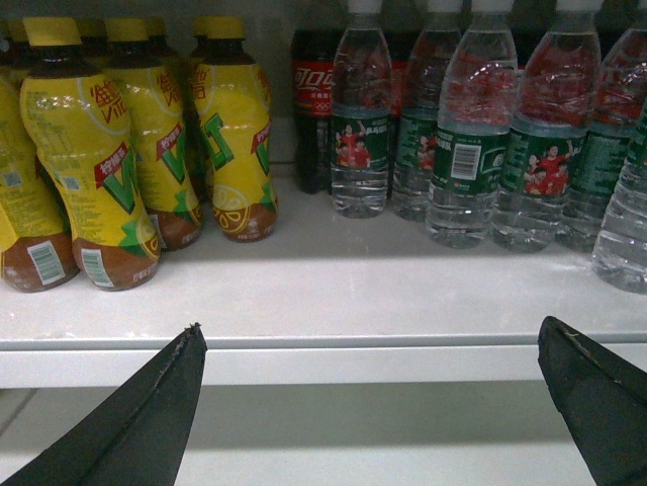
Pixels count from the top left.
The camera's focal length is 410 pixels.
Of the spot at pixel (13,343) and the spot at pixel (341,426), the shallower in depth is the spot at pixel (13,343).
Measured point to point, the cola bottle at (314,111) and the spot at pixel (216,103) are 15 cm apart.
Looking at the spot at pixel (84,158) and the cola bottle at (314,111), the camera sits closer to the spot at pixel (84,158).
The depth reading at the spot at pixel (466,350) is 30 cm.
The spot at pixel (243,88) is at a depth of 34 cm.
